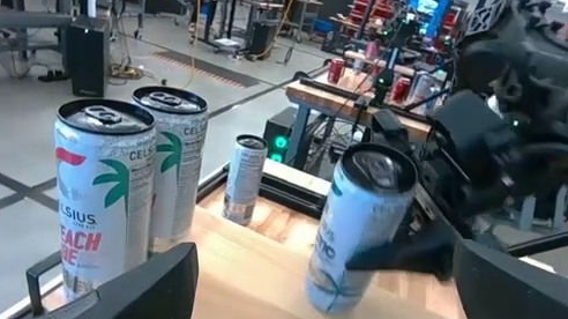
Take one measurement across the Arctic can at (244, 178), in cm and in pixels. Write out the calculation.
Physical span ≈ 5.4 cm
Endpoints: (229, 176), (260, 182)
Apparent span = sqrt((260 - 229)^2 + (182 - 176)^2) = 32 px
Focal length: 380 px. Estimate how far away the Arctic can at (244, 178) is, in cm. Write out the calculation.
Depth = focal length * physical span / apparent span = 380 * 5.4 / 32 = 64.1 cm
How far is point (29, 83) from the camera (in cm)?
314.4
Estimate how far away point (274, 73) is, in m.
5.233
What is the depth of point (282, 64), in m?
5.650
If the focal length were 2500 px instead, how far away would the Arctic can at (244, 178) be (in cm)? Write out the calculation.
Depth = focal length * physical span / apparent span = 2500 * 5.4 / 32 = 421.9 cm
